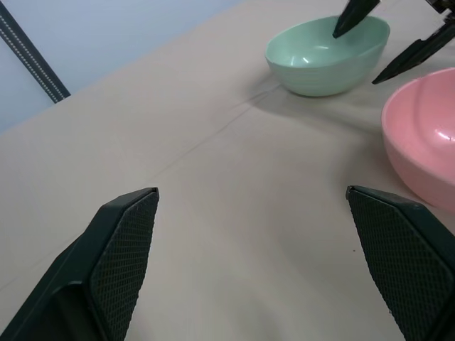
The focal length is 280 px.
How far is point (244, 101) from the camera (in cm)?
37.7
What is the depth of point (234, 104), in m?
0.381
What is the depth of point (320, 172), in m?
0.249
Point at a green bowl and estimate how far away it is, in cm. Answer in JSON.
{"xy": [329, 55], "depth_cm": 37.3}
